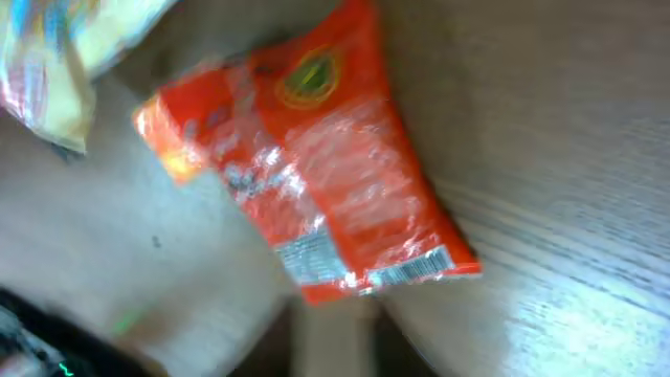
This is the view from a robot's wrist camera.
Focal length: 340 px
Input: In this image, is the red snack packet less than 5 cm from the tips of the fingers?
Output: no
